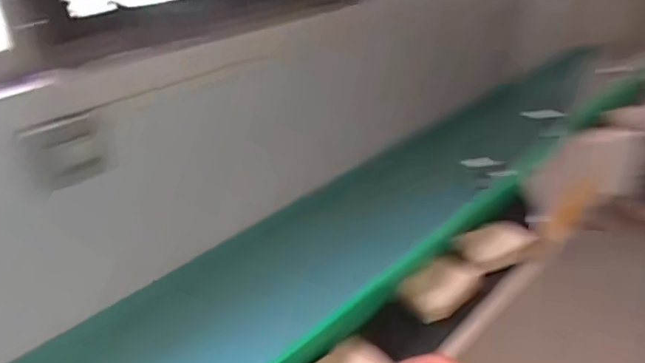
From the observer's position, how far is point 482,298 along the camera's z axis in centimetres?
82.1

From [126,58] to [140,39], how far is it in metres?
0.090

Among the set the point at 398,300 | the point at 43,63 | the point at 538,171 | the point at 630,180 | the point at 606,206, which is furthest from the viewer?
the point at 43,63

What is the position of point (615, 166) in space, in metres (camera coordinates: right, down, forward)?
(0.685, -0.034, 1.208)

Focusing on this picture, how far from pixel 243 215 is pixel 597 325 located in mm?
1227

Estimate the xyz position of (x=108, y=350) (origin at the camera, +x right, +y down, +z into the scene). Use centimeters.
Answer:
(-44.6, 35.3, 103.0)

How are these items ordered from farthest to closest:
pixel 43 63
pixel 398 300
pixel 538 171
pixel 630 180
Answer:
pixel 43 63, pixel 630 180, pixel 538 171, pixel 398 300

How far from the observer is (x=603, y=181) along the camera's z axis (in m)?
1.221

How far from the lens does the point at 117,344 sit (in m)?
1.034

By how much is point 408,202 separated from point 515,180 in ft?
2.901

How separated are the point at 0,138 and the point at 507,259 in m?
1.268

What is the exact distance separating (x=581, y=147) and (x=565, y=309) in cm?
45.6

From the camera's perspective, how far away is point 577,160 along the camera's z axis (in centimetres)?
115.9

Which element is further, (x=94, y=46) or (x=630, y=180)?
(x=94, y=46)

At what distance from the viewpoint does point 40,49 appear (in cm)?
163.6

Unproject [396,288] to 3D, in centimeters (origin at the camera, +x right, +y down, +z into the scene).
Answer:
(10.7, 15.6, 73.4)

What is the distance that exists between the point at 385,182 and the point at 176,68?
85.1 cm

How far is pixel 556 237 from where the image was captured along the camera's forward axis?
87.7 centimetres

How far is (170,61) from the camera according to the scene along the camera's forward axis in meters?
1.789

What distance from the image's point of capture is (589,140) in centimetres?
115.3

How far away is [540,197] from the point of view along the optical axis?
119.4 centimetres

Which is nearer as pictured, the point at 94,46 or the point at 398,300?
the point at 398,300

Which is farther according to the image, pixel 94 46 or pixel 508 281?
pixel 94 46
